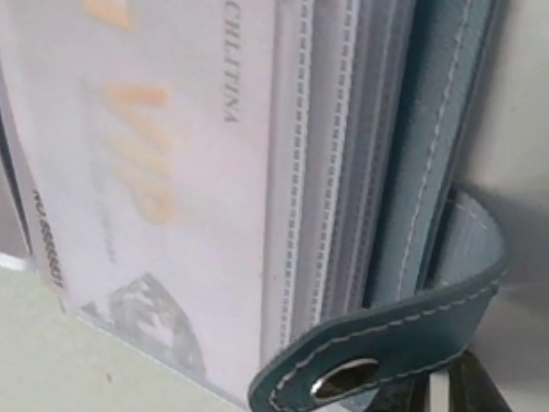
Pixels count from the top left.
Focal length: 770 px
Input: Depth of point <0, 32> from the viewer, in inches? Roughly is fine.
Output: Around 5 inches.
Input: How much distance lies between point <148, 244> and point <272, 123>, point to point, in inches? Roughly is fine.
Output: Around 2 inches.
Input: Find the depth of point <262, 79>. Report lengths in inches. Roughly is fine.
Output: Around 4 inches.
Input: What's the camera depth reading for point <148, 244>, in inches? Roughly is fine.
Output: Around 6 inches.
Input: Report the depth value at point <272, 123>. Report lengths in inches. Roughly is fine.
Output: Around 4 inches.
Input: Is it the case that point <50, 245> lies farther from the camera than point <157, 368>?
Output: No.
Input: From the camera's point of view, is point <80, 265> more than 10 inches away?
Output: No.
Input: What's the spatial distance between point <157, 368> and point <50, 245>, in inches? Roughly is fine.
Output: Around 2 inches.
